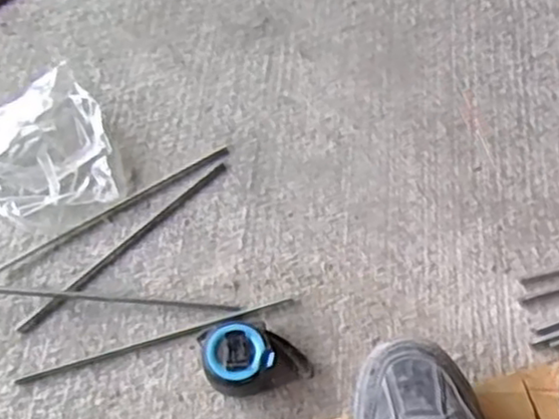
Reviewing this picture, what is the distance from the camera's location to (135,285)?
69.7 centimetres

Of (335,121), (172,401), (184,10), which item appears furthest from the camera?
(184,10)

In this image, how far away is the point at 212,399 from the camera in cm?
64.5

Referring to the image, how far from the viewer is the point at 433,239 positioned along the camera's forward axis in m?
0.718

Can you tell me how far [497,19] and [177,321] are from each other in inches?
20.24

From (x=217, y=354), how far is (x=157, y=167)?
236mm

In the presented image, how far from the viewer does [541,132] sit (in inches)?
30.76

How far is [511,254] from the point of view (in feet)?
2.333

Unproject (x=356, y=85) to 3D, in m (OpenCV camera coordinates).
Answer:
(0.087, -0.139, 0.824)

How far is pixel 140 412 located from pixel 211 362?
0.084 metres

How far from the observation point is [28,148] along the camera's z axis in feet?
2.566

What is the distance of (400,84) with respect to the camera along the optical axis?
826 mm

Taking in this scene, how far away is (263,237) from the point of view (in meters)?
0.725

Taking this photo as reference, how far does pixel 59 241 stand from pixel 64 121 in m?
0.136

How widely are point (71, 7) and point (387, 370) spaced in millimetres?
595

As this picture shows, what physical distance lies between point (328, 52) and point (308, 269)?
28.0cm

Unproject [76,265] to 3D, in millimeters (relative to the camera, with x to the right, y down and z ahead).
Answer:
(-198, 54, 713)

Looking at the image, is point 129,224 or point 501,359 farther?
point 129,224

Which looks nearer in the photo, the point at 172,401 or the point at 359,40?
the point at 172,401

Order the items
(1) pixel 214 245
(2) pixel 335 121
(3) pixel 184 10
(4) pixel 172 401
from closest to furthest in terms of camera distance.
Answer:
(4) pixel 172 401 < (1) pixel 214 245 < (2) pixel 335 121 < (3) pixel 184 10

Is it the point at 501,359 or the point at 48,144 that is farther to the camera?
the point at 48,144

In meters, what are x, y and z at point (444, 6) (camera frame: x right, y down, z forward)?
(0.198, -0.244, 0.886)

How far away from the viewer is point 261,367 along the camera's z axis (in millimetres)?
618
